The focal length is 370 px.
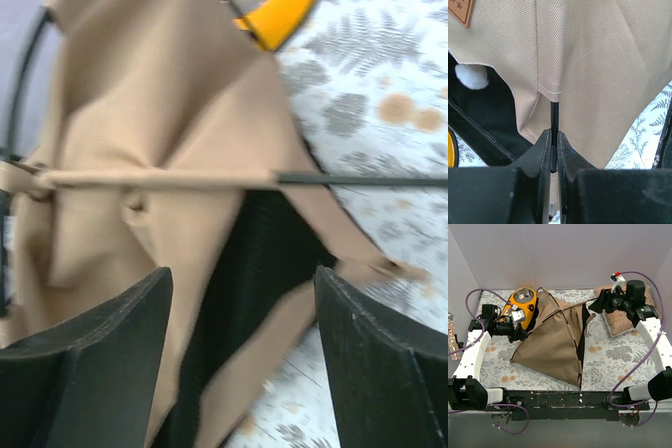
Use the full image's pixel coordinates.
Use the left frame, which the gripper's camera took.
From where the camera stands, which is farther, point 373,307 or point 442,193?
point 442,193

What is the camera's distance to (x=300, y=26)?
52.3 cm

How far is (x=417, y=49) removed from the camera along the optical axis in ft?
1.40

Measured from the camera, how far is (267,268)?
0.23 meters

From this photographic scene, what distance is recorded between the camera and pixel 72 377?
0.07 metres

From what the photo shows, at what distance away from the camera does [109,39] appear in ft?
0.79

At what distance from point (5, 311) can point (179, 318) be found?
0.313ft

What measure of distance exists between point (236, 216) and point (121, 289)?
0.10 m

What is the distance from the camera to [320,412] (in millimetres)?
385

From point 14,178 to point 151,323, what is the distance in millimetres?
135

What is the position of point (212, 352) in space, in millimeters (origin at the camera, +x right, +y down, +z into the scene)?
(-8, 94, 268)

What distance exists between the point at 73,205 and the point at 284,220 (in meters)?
0.12

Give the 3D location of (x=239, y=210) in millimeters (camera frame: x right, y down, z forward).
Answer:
(9, -8, 205)

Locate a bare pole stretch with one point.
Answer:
(414, 179)

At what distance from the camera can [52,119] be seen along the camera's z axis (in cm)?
22.5

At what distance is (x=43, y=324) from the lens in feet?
0.73

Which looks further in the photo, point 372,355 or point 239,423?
point 239,423
